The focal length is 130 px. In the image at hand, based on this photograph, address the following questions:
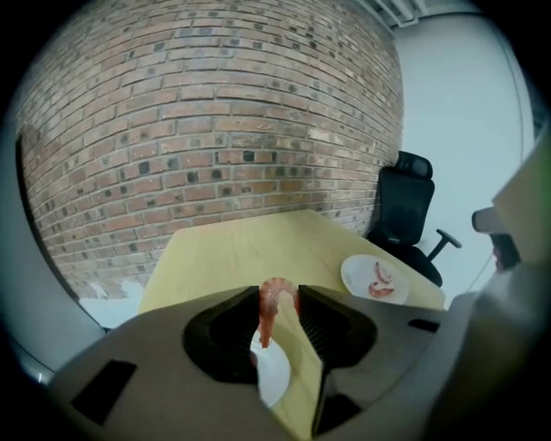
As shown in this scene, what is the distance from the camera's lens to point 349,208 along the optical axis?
2.625 ft

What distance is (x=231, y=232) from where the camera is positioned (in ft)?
1.396

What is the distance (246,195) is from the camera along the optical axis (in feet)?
1.661

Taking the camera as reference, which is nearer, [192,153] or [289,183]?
[192,153]

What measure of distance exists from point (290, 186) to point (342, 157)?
1.131 feet

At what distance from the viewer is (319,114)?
468mm

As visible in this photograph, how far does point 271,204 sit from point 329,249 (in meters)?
0.321

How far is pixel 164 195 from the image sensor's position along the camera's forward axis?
0.376 m

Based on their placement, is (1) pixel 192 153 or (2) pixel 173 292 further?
(1) pixel 192 153

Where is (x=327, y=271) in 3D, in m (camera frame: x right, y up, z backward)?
(0.111, -0.111, -0.267)

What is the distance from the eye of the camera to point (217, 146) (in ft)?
1.280

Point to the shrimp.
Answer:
(273, 303)

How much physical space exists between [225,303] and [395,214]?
1.176 m

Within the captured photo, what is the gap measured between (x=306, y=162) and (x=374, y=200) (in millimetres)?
757

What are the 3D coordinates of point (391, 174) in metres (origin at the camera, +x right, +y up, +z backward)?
(0.843, 0.353, -0.750)

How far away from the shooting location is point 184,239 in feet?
1.234

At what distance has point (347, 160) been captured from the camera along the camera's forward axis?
2.077 ft
